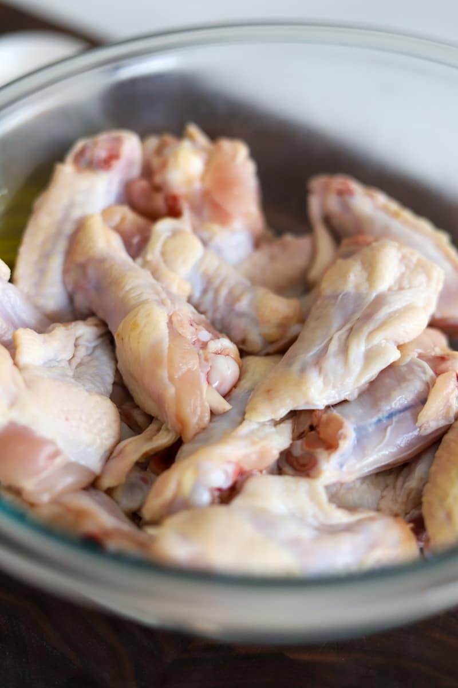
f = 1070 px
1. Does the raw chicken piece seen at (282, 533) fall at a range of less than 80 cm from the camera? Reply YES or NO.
YES
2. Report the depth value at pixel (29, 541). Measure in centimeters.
34.2 cm
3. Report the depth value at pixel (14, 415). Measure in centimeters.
38.2 cm
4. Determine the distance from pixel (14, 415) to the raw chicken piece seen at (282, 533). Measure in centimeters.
10.5 cm
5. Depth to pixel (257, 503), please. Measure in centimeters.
36.8 cm
